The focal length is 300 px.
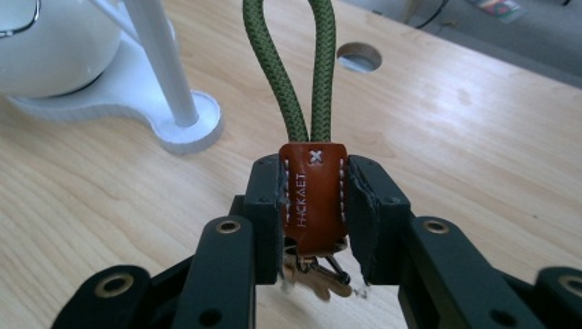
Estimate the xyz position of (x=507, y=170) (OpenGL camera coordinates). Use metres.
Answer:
(0.185, -0.006, -0.252)

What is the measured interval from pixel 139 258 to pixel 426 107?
0.28 m

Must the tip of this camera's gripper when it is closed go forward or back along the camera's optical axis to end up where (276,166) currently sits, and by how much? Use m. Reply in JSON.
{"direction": "back", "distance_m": 0.019}

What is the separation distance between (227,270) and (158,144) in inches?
8.86

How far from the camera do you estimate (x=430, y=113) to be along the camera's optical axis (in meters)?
0.28

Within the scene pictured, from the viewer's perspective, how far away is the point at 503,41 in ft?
4.61

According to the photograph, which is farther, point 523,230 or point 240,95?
point 240,95

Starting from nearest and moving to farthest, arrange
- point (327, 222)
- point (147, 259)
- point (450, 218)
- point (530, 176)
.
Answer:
point (327, 222), point (147, 259), point (450, 218), point (530, 176)

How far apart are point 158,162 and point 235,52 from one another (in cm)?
14.8

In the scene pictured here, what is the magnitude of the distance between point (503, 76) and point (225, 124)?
293 mm

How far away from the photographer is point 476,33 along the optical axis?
4.693 feet

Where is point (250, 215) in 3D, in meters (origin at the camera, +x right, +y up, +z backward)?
(-0.010, -0.013, -0.075)

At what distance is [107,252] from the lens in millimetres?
207

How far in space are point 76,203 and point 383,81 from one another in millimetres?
293

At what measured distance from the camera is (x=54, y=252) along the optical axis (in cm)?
20.6

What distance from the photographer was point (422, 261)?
0.212 feet

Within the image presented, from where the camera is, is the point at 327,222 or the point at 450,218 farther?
the point at 450,218

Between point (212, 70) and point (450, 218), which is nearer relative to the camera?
point (450, 218)

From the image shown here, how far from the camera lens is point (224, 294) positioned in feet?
0.17

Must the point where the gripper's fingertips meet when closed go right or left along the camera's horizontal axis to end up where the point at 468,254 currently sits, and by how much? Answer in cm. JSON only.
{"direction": "right", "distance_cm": 2.8}

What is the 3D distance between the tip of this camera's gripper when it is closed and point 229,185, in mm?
137

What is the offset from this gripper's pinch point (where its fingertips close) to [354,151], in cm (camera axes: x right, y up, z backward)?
(4.7, 1.8, -14.5)

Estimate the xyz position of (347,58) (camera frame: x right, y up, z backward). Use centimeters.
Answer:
(6.5, 11.9, -33.5)

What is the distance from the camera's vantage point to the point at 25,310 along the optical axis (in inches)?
7.38

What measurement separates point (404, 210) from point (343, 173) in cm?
2.8

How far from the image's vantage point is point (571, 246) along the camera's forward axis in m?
0.22

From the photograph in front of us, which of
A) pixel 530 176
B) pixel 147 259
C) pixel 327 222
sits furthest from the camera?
pixel 530 176
